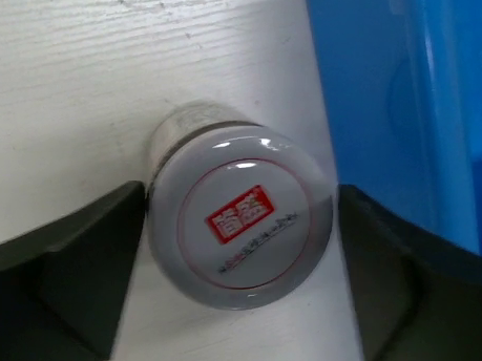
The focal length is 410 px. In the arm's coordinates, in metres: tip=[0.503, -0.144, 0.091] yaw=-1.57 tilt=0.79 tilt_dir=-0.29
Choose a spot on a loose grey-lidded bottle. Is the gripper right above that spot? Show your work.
Loose grey-lidded bottle: at (239, 225)
Going straight down, the gripper lands at: (239, 193)
Gap right in the picture ≈ -0.004 m
Gap up in the picture ≈ -0.005 m
Picture right, in the arm's axes = (cos(yaw), sin(yaw)) = (cos(-1.57), sin(-1.57)) = (0.001, -1.000)
Picture up, in the arm's axes = (-sin(yaw), cos(yaw)) = (1.000, 0.001)
Move = gap right × picture right + gap up × picture up = -0.004 × (0.001, -1.000) + (-0.005) × (1.000, 0.001) = (-0.005, 0.004) m
Target = tip + move = (0.503, -0.144) + (-0.005, 0.004) = (0.498, -0.140) m
Length of the move = √((-0.005)² + 0.004²) = 0.006 m
Lined up (within 0.02 m)? 0.006 < 0.02, so yes
